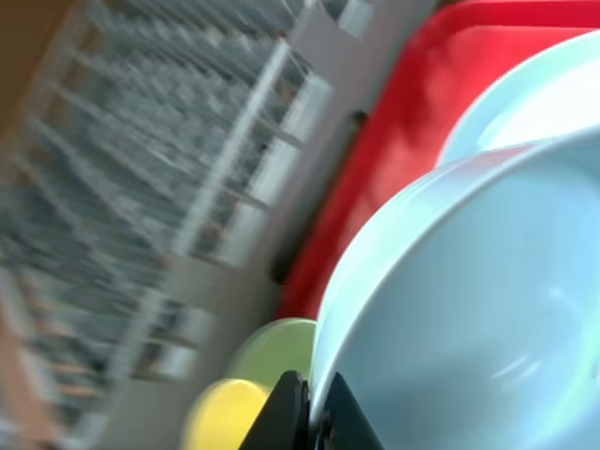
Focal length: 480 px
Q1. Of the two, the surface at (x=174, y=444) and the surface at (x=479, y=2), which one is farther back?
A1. I think the surface at (x=174, y=444).

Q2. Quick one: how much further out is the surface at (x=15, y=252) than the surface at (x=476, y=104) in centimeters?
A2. The gap is 31.6 centimeters.

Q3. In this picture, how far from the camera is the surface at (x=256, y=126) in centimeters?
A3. 32.0 centimeters.

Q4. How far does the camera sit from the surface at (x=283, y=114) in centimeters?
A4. 33.2 centimeters from the camera.

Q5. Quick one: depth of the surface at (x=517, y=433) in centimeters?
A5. About 15.0 centimeters.

